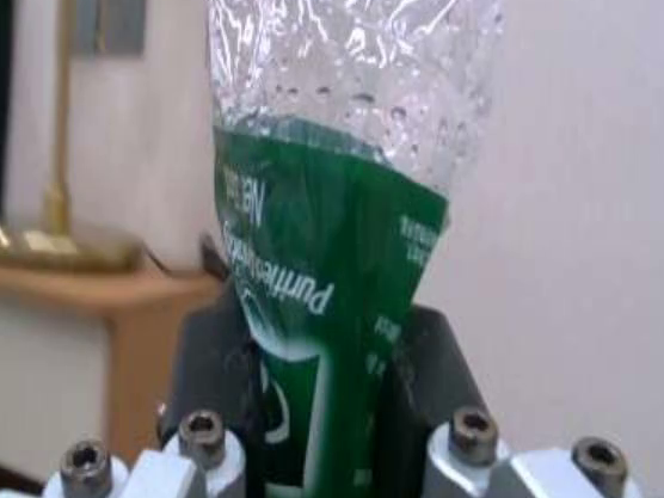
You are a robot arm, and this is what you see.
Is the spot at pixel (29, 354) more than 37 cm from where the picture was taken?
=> Yes
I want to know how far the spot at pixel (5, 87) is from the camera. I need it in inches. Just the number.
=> 38.1
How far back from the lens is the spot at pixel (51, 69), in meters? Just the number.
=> 0.956
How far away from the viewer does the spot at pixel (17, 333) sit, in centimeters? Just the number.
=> 56.7
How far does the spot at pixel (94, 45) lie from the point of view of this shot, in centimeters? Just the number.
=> 94.0
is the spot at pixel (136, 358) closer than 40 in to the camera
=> Yes
